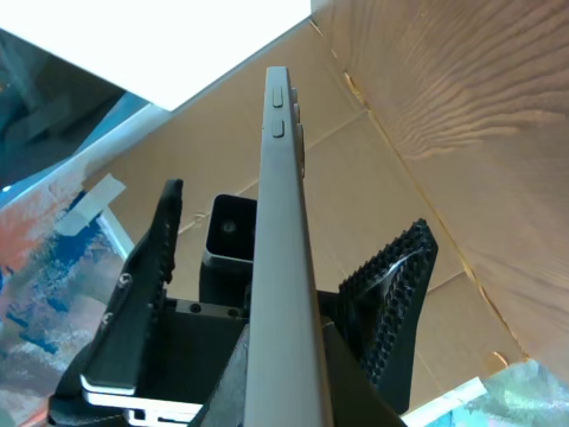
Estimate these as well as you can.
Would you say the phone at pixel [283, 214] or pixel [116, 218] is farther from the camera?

Pixel [116, 218].

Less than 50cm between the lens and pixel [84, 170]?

Nope.

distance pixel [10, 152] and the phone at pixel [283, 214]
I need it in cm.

93.2cm.

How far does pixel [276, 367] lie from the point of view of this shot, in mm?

63mm.

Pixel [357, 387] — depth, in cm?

6.2cm.

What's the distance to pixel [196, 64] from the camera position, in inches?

26.9in.

